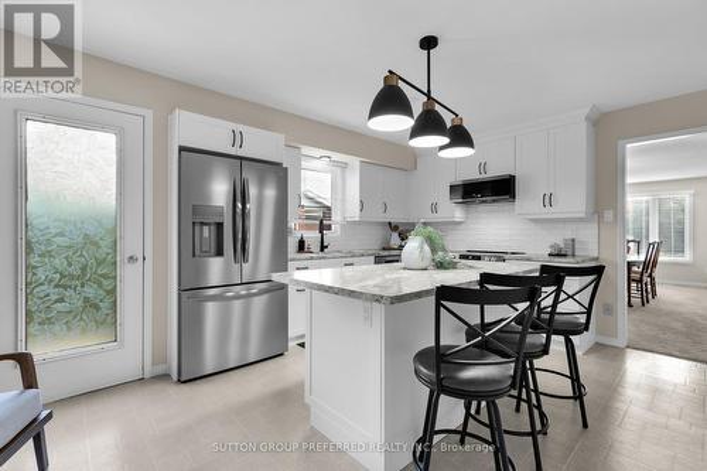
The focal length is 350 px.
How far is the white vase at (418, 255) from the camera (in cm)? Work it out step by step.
Endpoints: (416, 235), (416, 269)
Physical size ≈ 23.3 cm
Size in the image = 269 - 235 = 34 px
Depth = focal length · physical size / size in the image = 350 · 23.3 / 34 = 239.9 cm
